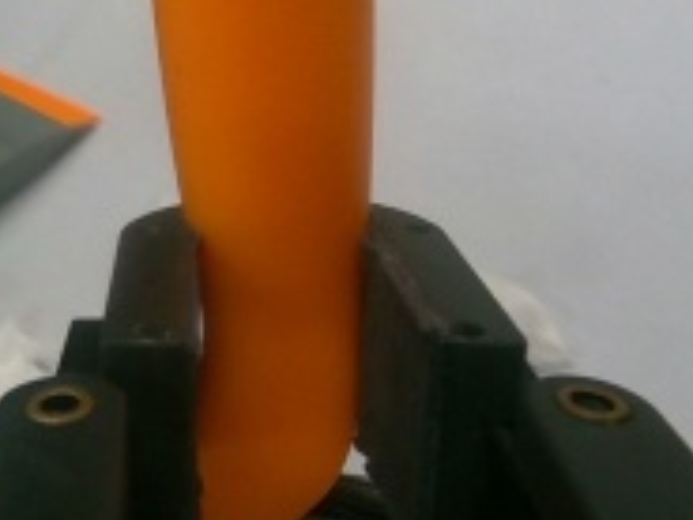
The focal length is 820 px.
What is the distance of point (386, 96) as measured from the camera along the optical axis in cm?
35.0

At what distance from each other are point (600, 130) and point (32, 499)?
27.2 centimetres

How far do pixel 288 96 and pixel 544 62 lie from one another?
26.1 cm

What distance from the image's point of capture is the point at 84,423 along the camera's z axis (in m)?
0.07

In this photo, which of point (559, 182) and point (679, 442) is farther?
point (559, 182)

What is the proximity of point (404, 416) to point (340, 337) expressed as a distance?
0.02 m

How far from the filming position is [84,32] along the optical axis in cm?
48.6

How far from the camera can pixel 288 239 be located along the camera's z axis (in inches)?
3.63

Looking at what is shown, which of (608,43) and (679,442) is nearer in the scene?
(679,442)

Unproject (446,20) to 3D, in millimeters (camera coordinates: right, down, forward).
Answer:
(42, -104, 364)

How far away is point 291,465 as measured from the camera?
0.10 meters

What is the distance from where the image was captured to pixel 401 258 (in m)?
0.09

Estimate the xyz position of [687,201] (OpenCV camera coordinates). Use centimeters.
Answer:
(10.2, -1.8, 27.1)

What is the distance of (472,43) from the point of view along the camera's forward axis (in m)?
0.35

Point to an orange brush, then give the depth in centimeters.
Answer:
[261, 62], 8.5 centimeters

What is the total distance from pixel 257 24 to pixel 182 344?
0.112 ft

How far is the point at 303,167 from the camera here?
0.09m

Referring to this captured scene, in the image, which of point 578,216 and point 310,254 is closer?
point 310,254
